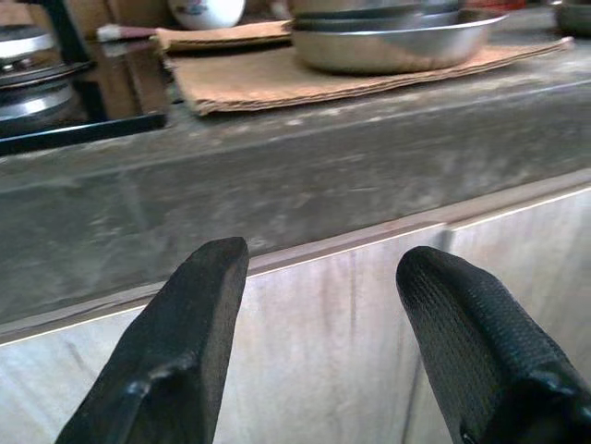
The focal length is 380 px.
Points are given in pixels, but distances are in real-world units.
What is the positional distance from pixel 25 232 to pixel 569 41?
38.0cm

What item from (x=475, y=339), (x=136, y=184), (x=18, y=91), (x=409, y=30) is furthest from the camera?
(x=18, y=91)

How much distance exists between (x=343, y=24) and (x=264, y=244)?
0.509 feet

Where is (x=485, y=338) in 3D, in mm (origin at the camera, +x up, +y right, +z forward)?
(-20, 32, 64)

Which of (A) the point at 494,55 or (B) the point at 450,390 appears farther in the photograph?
(A) the point at 494,55

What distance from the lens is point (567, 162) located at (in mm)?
296

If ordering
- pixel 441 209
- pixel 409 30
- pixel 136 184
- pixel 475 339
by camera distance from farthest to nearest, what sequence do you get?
pixel 441 209 > pixel 409 30 > pixel 136 184 > pixel 475 339

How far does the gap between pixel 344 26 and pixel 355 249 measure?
15.1 cm

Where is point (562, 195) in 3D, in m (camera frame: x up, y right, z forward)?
(0.022, 0.222, 0.314)

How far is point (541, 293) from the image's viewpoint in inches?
15.44

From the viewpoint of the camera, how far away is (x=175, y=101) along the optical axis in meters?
0.265

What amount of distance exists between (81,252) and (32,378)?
106mm

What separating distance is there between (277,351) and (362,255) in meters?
0.107

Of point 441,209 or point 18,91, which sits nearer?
point 441,209

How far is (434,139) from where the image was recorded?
0.238 m

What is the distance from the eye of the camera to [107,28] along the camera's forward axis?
0.546m

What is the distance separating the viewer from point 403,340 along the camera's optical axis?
0.355 metres

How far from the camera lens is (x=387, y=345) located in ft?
1.152

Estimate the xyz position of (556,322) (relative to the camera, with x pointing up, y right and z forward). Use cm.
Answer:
(-12.0, 30.6, 44.4)

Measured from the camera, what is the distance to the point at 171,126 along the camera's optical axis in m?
0.224

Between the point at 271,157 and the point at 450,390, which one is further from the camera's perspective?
the point at 271,157

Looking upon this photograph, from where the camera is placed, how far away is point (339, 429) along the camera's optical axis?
1.367ft

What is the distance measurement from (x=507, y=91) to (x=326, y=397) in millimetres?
307
